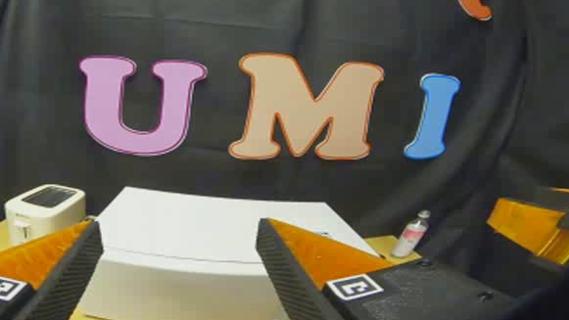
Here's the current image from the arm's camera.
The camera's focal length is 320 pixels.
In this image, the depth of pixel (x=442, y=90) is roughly 702mm.
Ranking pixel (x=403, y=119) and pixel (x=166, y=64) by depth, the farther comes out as pixel (x=403, y=119).
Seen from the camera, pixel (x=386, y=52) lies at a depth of 691mm.
